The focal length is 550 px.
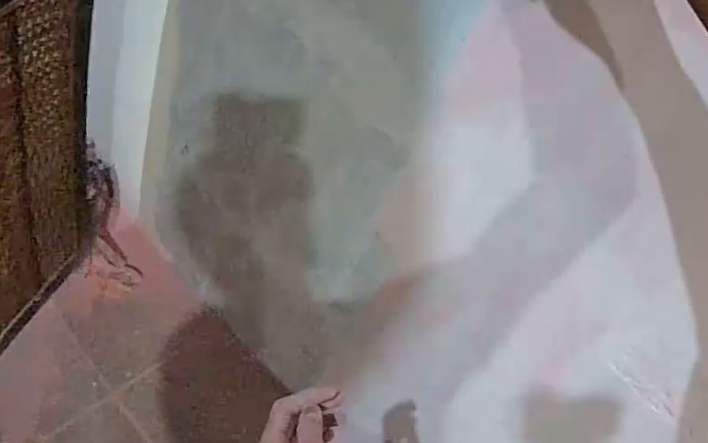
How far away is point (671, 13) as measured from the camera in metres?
0.435

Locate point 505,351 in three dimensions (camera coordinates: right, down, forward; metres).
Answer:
(0.214, 0.184, 0.745)

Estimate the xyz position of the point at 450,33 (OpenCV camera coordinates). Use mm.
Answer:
(110, -219, 605)

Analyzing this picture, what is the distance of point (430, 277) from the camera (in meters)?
0.784

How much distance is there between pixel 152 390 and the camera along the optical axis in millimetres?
1108

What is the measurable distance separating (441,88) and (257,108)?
0.349 metres

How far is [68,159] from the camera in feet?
2.944

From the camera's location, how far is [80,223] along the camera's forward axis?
3.518ft

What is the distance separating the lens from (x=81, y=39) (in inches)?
29.83

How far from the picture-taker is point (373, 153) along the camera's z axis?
2.470 ft

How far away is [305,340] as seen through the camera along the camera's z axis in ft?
3.411

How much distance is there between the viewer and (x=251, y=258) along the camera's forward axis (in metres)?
1.054

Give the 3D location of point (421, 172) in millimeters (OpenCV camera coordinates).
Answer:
(88, -64, 716)
